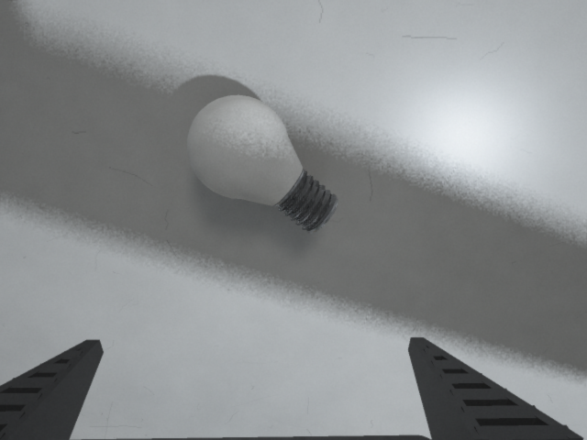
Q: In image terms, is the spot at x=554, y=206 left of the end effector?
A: No
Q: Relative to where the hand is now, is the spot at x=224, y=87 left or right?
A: Left
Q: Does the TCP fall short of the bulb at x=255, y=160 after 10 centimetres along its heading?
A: No
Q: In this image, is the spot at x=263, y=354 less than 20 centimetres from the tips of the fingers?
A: Yes
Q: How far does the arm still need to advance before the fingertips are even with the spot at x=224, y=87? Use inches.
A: Approximately 4.4 inches
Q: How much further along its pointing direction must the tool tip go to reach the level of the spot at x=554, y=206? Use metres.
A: Approximately 0.102 metres
